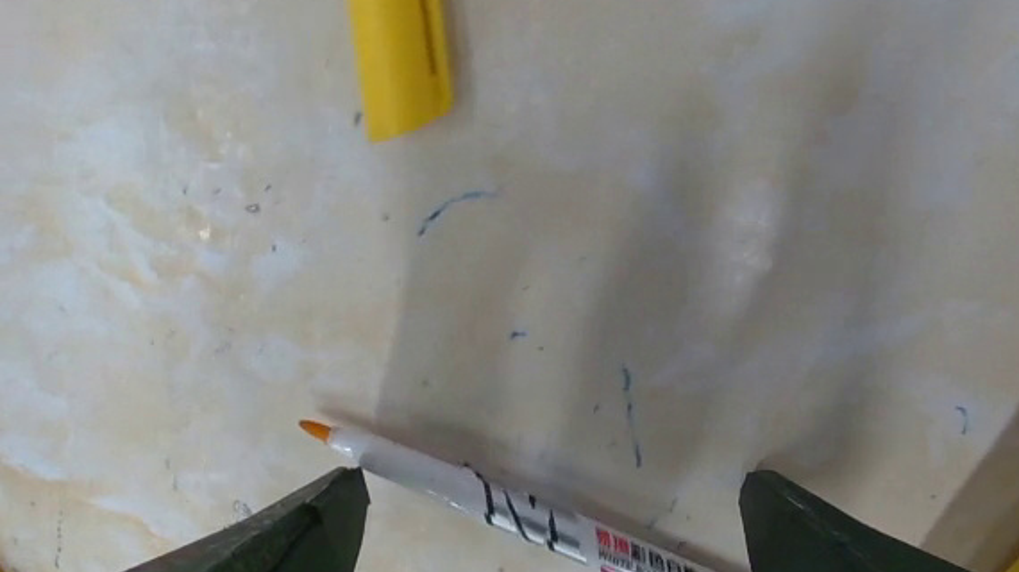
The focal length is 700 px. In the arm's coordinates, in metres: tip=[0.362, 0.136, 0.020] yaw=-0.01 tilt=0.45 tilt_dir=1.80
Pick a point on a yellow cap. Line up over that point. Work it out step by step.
Yellow cap: pixel (397, 34)
Where the gripper would land: (557, 460)
Error right in the picture ≈ -0.025 m
Error up in the picture ≈ 0.084 m
Picture right, in the arm's axes = (cos(yaw), sin(yaw)) = (cos(-0.01), sin(-0.01)) = (1.000, -0.010)
Picture up, in the arm's axes = (-sin(yaw), cos(yaw)) = (0.010, 1.000)
Move = error right × picture right + error up × picture up = -0.025 × (1.000, -0.010) + 0.084 × (0.010, 1.000) = (-0.024, 0.084) m
Goal = tip + move = (0.362, 0.136) + (-0.024, 0.084) = (0.338, 0.220) m
Length of the move = √((-0.024)² + 0.084²) = 0.087 m
Already lined up (within 0.02 m)? 0.087 ≥ 0.02, so no
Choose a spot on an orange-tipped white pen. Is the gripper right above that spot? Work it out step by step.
Orange-tipped white pen: pixel (537, 526)
Where the gripper would land: (557, 460)
Error right in the picture ≈ -0.004 m
Error up in the picture ≈ -0.014 m
Picture right, in the arm's axes = (cos(yaw), sin(yaw)) = (cos(-0.01), sin(-0.01)) = (1.000, -0.010)
Picture up, in the arm's axes = (-sin(yaw), cos(yaw)) = (0.010, 1.000)
Move = error right × picture right + error up × picture up = -0.004 × (1.000, -0.010) + (-0.014) × (0.010, 1.000) = (-0.004, -0.014) m
Goal = tip + move = (0.362, 0.136) + (-0.004, -0.014) = (0.358, 0.122) m
Length of the move = √((-0.004)² + (-0.014)²) = 0.015 m
Lined up (within 0.02 m)? 0.015 < 0.02, so yes
